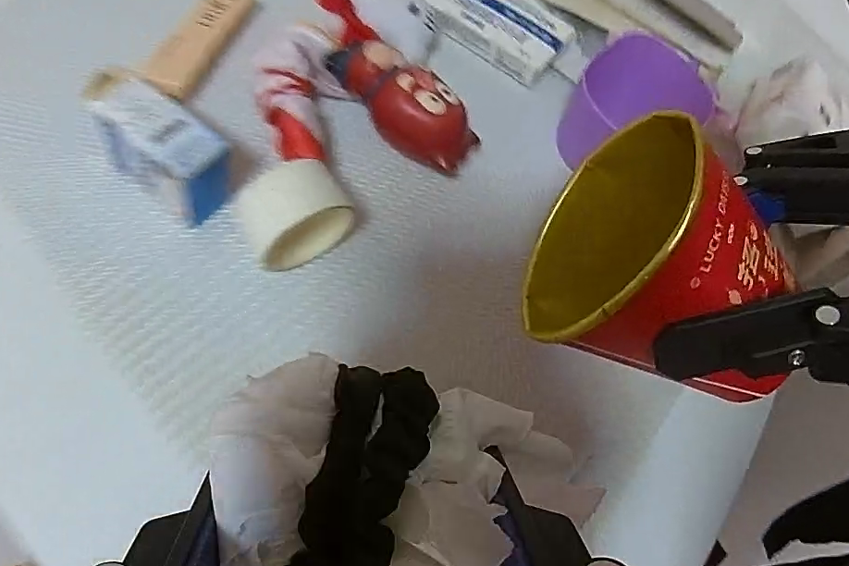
Query: In a mirror-image copy of this photo, is the tape roll to the left or right of the purple cup?
Result: right
Query: Sliding the tape roll straight sideways in the image until it meets the purple cup, which direction would it travel: left or right?
Result: right
